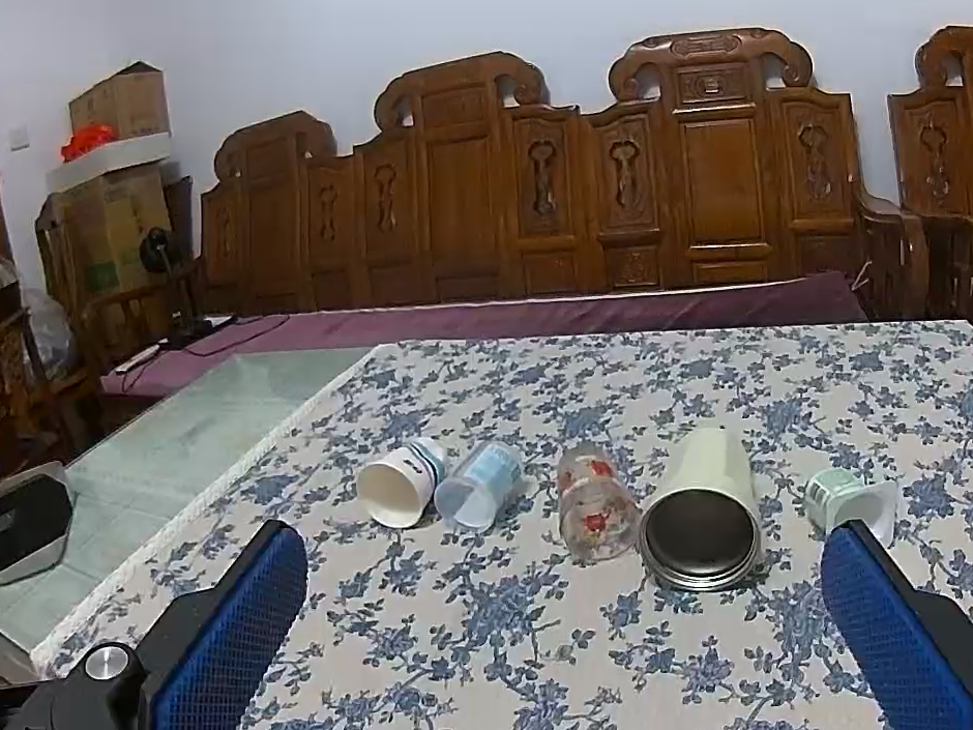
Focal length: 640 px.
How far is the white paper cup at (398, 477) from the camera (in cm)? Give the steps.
Actual span: about 6.6 cm
Edge pixels: (371, 462), (432, 496)
Apparent span = sqrt((432 - 371)^2 + (496 - 462)^2) = 70 px
Depth = focal length * actual span / apparent span = 640 * 6.6 / 70 = 60.3 cm
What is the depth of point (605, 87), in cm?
159.2
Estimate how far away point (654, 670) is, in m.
0.387
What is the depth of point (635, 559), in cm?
50.1
